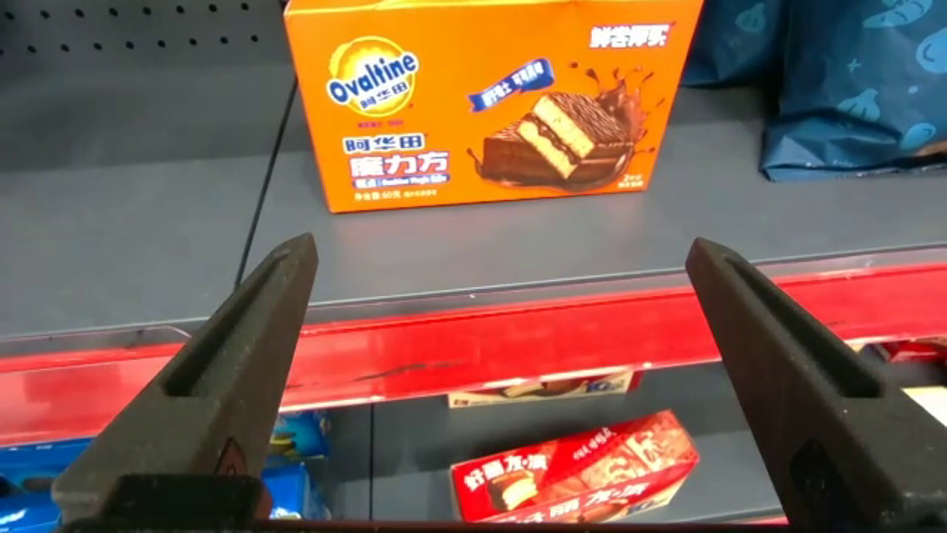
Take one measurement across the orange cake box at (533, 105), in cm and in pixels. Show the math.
Real span ≈ 18.0 cm
Endpoints: (305, 105), (671, 105)
Span in the image = 671 − 305 = 366 px
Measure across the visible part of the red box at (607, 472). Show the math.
Real span ≈ 24.8 cm
Endpoints: (461, 510), (696, 450)
Span in the image = √((696 − 461)² + (510 − 450)²) = 243 px
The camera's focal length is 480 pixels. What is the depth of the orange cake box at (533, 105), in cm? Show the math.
Distance = focal length × real span / span in the image = 480 × 18.0 / 366 = 23.6 cm
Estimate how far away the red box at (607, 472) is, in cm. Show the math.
Distance = focal length × real span / span in the image = 480 × 24.8 / 243 = 49.0 cm
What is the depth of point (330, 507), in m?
0.557
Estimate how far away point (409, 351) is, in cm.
22.4
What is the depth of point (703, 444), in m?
0.606
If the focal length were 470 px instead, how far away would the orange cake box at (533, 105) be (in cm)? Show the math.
Distance = focal length × real span / span in the image = 470 × 18.0 / 366 = 23.1 cm
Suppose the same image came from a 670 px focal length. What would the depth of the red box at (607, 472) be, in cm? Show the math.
Distance = focal length × real span / span in the image = 670 × 24.8 / 243 = 68.4 cm
